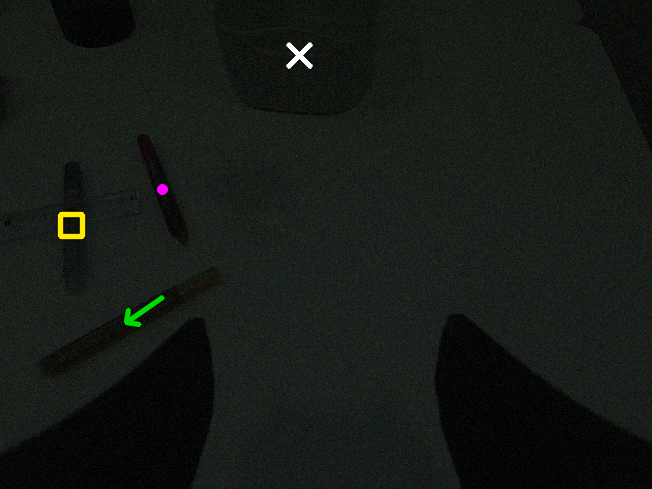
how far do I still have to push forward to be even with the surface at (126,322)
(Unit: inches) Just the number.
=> 7.6
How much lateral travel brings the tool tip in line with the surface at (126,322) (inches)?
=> left by 5.2
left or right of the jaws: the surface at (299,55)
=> left
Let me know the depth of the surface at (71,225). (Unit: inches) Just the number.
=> 15.4
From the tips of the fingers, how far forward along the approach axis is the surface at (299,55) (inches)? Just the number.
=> 14.2
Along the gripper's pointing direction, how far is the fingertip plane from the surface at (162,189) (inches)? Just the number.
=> 11.7
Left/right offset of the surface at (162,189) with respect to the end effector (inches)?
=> left by 5.1
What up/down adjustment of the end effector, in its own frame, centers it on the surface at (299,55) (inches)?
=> up by 1.1
